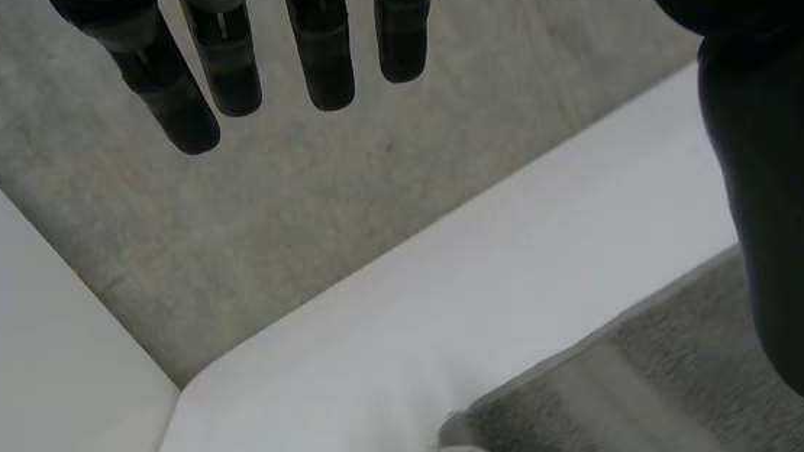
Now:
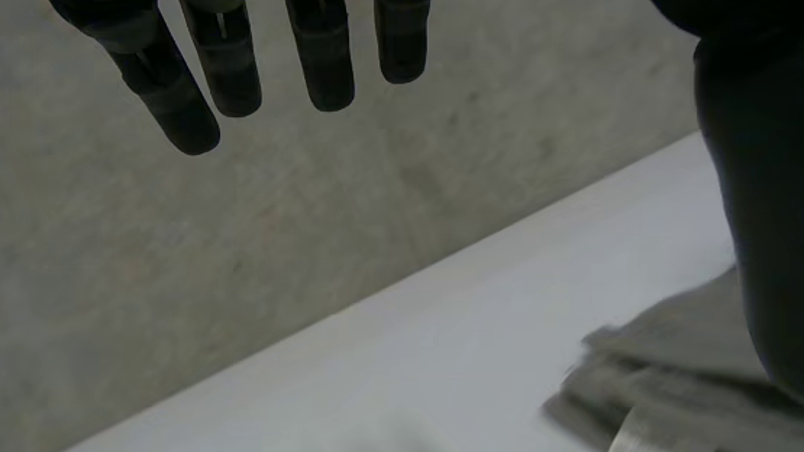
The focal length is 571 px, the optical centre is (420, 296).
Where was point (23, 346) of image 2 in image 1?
[208, 243]
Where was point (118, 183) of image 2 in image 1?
[269, 74]
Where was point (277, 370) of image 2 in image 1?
[445, 249]
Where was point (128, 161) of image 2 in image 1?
[276, 50]
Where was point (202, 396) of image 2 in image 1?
[373, 278]
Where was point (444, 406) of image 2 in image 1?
[655, 272]
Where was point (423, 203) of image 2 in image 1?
[573, 62]
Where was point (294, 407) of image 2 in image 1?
[480, 283]
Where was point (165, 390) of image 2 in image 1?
[334, 275]
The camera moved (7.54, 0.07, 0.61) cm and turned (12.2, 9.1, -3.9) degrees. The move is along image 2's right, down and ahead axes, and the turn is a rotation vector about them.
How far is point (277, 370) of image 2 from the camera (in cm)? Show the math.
Match in image 1: (445, 249)
Lens distortion: small
With the camera's turn undone = (445, 249) rotated by (-12.2, -9.1, 3.9) degrees = (353, 370)
Parallax in x = 353 - 277 = 76 px
Pixels from centre = 353 - 420 = -67 px
Depth = (focal length × move right - pixels from centre × move ahead) / parallax = (571 × 7.54 - (-67) × 0.61) / 76 = (4305.34 - (-40.87)) / 76 = 4346.21 / 76 = 57.2 cm
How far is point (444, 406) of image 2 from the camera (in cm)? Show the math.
Match in image 1: (655, 272)
Lens distortion: small
With the camera's turn undone = (655, 272) rotated by (-12.2, -9.1, 3.9) degrees = (554, 405)
Parallax in x = 554 - 444 = 110 px
Pixels from centre = 554 - 420 = 134 px
Depth = (focal length × move right - pixels from centre × move ahead) / parallax = (571 × 7.54 - 134 × 0.61) / 110 = (4305.34 - 81.74) / 110 = 4223.6 / 110 = 38.4 cm
